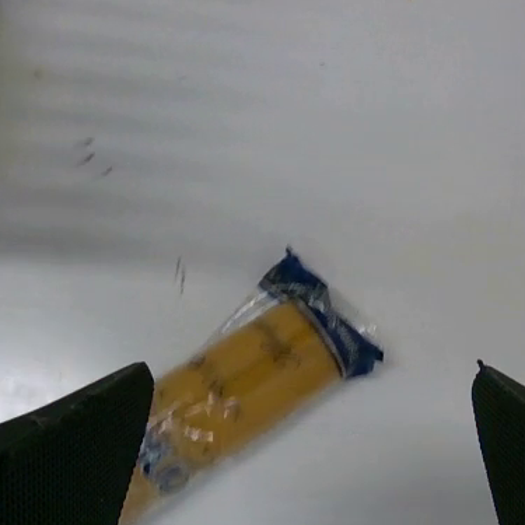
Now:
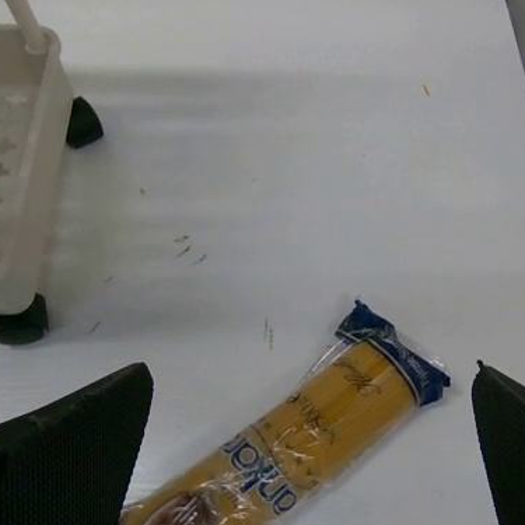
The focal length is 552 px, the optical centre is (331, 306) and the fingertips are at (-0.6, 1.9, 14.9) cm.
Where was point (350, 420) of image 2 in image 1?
[261, 394]
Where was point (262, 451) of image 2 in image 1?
[151, 423]
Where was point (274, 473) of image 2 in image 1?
[163, 450]
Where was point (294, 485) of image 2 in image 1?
[186, 462]
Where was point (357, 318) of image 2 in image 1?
[286, 270]
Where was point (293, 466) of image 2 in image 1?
[186, 444]
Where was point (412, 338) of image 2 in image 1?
[348, 299]
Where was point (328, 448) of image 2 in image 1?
[231, 425]
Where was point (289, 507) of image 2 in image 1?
[179, 485]
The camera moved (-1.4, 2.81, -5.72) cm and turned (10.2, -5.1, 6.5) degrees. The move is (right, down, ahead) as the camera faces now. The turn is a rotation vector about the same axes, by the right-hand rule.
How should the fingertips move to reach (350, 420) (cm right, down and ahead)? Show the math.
Same point in image 1: (261, 394)
Lens distortion: small
Corrected for the turn = (261, 394) rotated by (-10.2, 5.1, -6.5) degrees = (325, 503)
Parallax in y = 503 - 420 = 83 px
Pixels from centre = 503 - 306 = 197 px
Depth = (focal length * move down - pixels from centre * move ahead) / parallax = (552 * 2.81 - 197 * (-5.72)) / 83 = (1551.12 - (-1126.84)) / 83 = 2677.96 / 83 = 32.3 cm
Right of the camera = (x - centre x) * depth / focal length = (350 - 331) * 32.3 / 552 = 1.1 cm
Down from the camera = (y - centre y) * depth / focal length = (420 - 306) * 32.3 / 552 = 6.7 cm
From the fingertips = (right, down, depth) - fingertips = (1.1, 6.7, 32.3) - (-0.6, 1.9, 14.9) = (1.7, 4.8, 17.4) cm
Between the fingers? no
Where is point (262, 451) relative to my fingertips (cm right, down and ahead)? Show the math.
Same point in image 1: (151, 423)
Lens distortion: small
Corrected for the turn = (151, 423) rotated by (-10.2, 5.1, -6.5) degrees = (216, 545)
Parallax in y = 545 - 451 = 94 px
Pixels from centre = 545 - 306 = 239 px
Depth = (focal length * move down - pixels from centre * move ahead) / parallax = (552 * 2.81 - 239 * (-5.72)) / 94 = (1551.12 - (-1367.08)) / 94 = 2918.2 / 94 = 31.0 cm
Right of the camera = (x - centre x) * depth / focal length = (262 - 331) * 31.0 / 552 = -3.9 cm
Down from the camera = (y - centre y) * depth / focal length = (451 - 306) * 31.0 / 552 = 8.1 cm
From the fingertips = (right, down, depth) - fingertips = (-3.9, 8.1, 31.0) - (-0.6, 1.9, 14.9) = (-3.3, 6.2, 16.1) cm
Between the fingers? no
